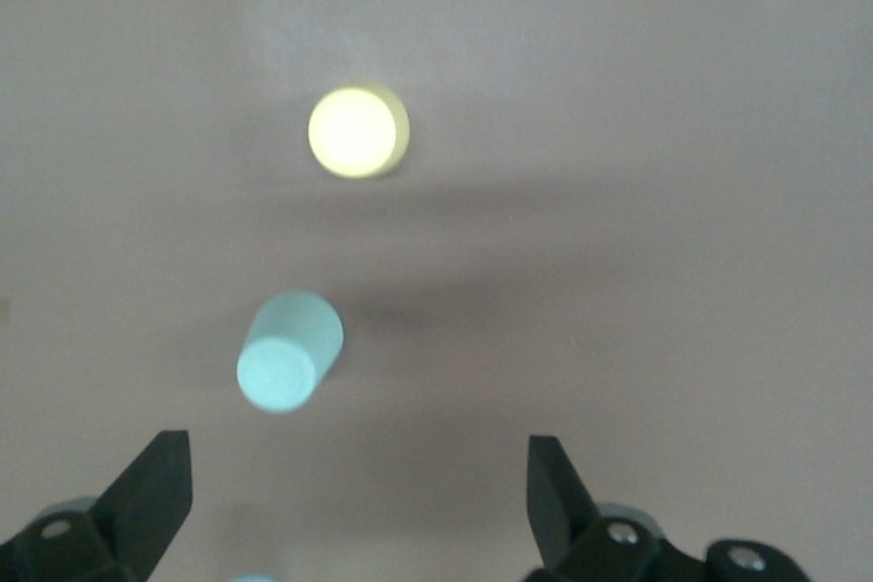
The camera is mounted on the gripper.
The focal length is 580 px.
(1) If I wanted my jaws lined up with the yellow cup at pixel x=359, y=131, how far would I slide sideways (mm)? A rough figure will do.
Solution: 15 mm to the left
(2) How far must I push the gripper forward so the fingertips line up with the yellow cup at pixel x=359, y=131 (mm)? A rough figure will do.
Solution: approximately 216 mm
(3) on the wrist cam picture how far up or down is the yellow cup at pixel x=359, y=131 from where the fingers aim
Report lengths in mm. A rough figure will do.
Solution: 105 mm up
